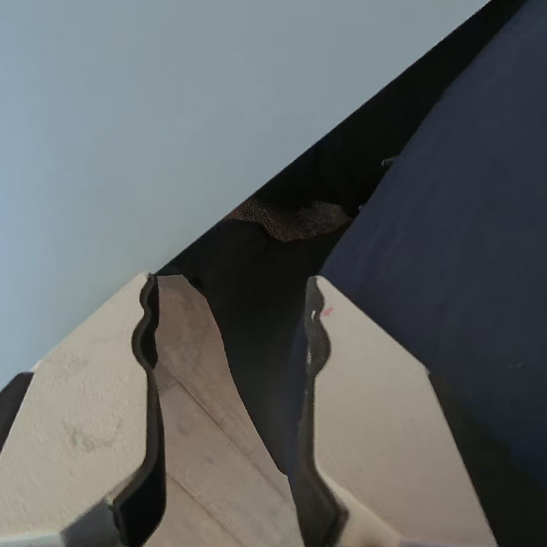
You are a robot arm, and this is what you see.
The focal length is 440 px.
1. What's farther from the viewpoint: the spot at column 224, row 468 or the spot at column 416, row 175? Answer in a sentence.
The spot at column 224, row 468, it's more distant.
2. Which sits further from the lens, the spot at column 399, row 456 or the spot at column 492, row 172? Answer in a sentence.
The spot at column 492, row 172 lies farther out.
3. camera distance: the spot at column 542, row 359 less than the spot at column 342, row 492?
No
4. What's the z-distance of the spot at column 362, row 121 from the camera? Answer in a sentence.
It's about 32.4cm away.
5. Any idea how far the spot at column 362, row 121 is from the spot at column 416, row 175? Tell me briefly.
About 16.1cm, straight-line.
